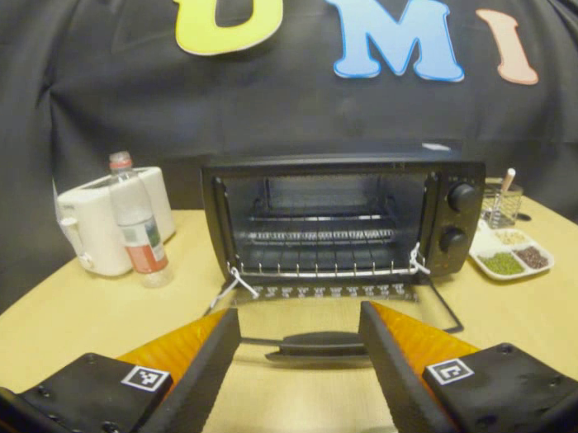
From where this photo was taken, how far away is the plastic bottle near (137,233) (centimeters)? A rough figure will do.
Answer:
34
The door handle near (319,343) is how far from the camera (centimeters)? A rough figure will do.
Answer:
24
Where along the depth axis is the white appliance near (96,221), counting from the camera (centimeters)? A rough figure will do.
Answer:
34
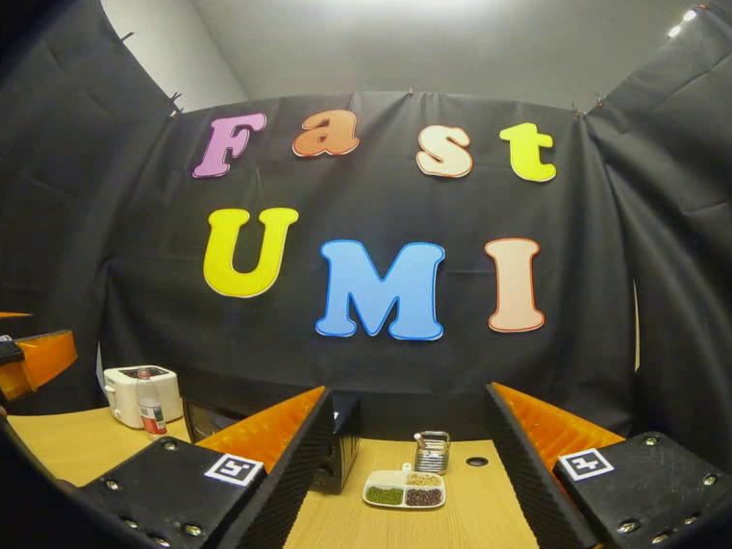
From where this photo was taken, how far away is the black box near (340,449) (centimeters)? A rough figure will do.
Answer:
46
The metal holder near (433,450) is how far from the camera (centimeters)? A rough figure will do.
Answer:
56
Where along the depth axis is the spot at (388,486), counting from the camera (centimeters)? A rough figure will do.
Answer:
48
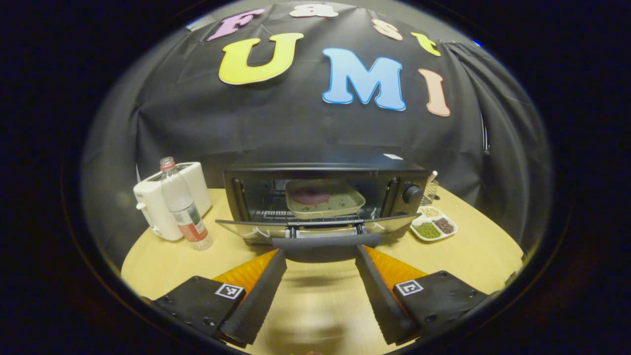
From where this photo was taken, how far away is the handle near (325,241) (centimeters)? A rough figure will do.
Answer:
15
The spot at (306,256) is how far from the camera (centimeters)? A rough figure will do.
Answer:
14
Where along the depth axis is the spot at (342,102), counting from the camera (centimeters)? A rough figure will do.
Answer:
49
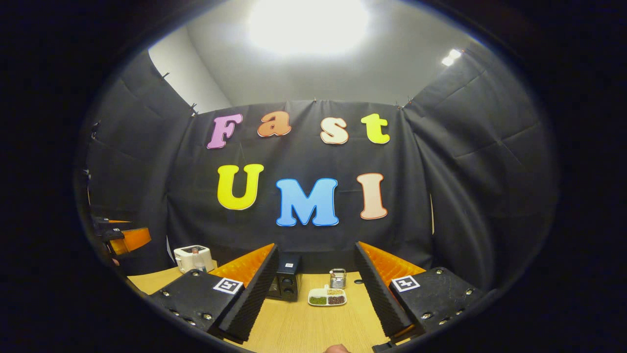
From where this photo was taken, how far away is the food tray near (326,297) (centimeters)? A rough figure will do.
Answer:
48
The spot at (281,197) is how far from the camera (centimeters)? A rough figure will do.
Answer:
86
Where along the depth axis is the spot at (288,175), counting from the camera (centimeters)? A rough figure will do.
Answer:
89
